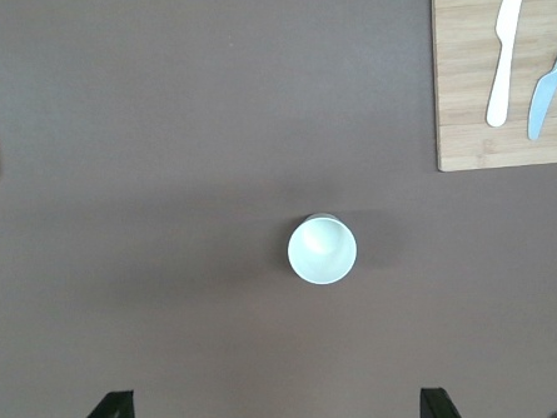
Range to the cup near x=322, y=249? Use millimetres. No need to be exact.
599 mm
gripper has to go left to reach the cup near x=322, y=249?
nope
